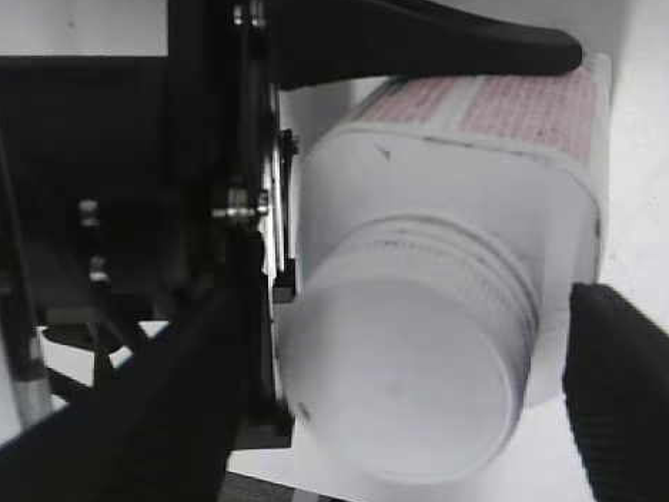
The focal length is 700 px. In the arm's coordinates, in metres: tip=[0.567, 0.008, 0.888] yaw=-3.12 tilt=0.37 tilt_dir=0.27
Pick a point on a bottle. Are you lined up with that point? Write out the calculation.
Bottle: pixel (522, 149)
Going straight down, the gripper lands at: (404, 340)
Gap right in the image ≈ 0.014 m
Gap up in the image ≈ 0.031 m
Image right, in the arm's axes = (cos(yaw), sin(yaw)) = (cos(-3.12), sin(-3.12)) = (-1.000, -0.022)
Image up, in the arm's axes = (-sin(yaw), cos(yaw)) = (0.022, -1.000)
Move = gap right × image right + gap up × image up = 0.014 × (-1.000, -0.022) + 0.031 × (0.022, -1.000) = (-0.013, -0.031) m
New position = tip + move = (0.567, 0.008) + (-0.013, -0.031) = (0.554, -0.023) m
Distance to move = √((-0.013)² + (-0.031)²) = 0.034 m
Lined up (within 0.02 m)? 0.034 ≥ 0.02, so no
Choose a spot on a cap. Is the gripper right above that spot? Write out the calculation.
Cap: pixel (414, 371)
Going straight down, the gripper lands at: (404, 340)
Gap right in the image ≈ 0.007 m
Gap up in the image ≈ 0.010 m, after correcting for the viewing angle (in raw pixels, the point is below the landing spot)
Image right, in the arm's axes = (cos(yaw), sin(yaw)) = (cos(-3.12), sin(-3.12)) = (-1.000, -0.022)
Image up, in the arm's axes = (-sin(yaw), cos(yaw)) = (0.022, -1.000)
Move = gap right × image right + gap up × image up = 0.007 × (-1.000, -0.022) + 0.010 × (0.022, -1.000) = (-0.007, -0.010) m
New position = tip + move = (0.567, 0.008) + (-0.007, -0.010) = (0.560, -0.002) m
Distance to move = √((-0.007)² + (-0.010)²) = 0.012 m
Lined up (within 0.02 m)? 0.012 < 0.02, so yes
